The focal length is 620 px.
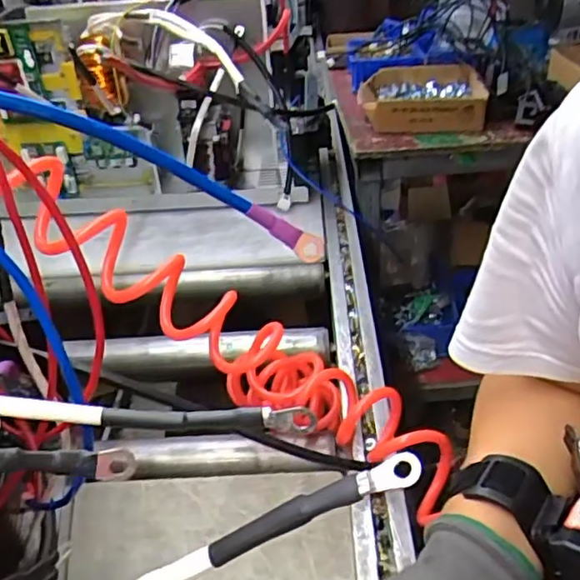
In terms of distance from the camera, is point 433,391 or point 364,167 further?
point 433,391

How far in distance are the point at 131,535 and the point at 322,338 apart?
0.276 m

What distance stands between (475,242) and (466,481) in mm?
1070

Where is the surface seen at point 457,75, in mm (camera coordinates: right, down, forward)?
(298, -382, 1099)

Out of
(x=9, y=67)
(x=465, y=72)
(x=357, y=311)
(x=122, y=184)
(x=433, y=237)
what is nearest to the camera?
(x=357, y=311)

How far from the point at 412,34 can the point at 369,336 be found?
2.609ft

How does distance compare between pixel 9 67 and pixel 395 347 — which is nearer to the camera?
pixel 9 67

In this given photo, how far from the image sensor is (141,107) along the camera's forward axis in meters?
0.946

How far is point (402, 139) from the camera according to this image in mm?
961

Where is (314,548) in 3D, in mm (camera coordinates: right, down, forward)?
(17, 175, 417)

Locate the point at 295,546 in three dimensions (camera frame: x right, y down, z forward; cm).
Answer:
(0.4, 17.5, 42.0)

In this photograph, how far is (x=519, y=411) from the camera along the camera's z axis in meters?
0.381

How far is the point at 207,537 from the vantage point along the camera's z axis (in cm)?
43.3

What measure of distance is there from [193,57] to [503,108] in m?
0.491

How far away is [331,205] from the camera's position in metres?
0.841

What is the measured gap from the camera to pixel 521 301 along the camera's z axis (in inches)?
13.35

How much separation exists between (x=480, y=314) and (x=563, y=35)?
1.034m

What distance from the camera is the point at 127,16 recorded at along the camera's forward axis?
2.445 feet

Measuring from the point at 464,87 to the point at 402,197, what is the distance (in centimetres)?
49.9

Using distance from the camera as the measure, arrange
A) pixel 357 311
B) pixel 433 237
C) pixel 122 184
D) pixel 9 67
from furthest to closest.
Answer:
pixel 433 237 > pixel 122 184 > pixel 9 67 > pixel 357 311

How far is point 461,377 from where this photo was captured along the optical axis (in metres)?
1.221

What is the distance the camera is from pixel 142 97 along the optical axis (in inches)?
36.31

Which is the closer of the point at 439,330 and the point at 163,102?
the point at 163,102
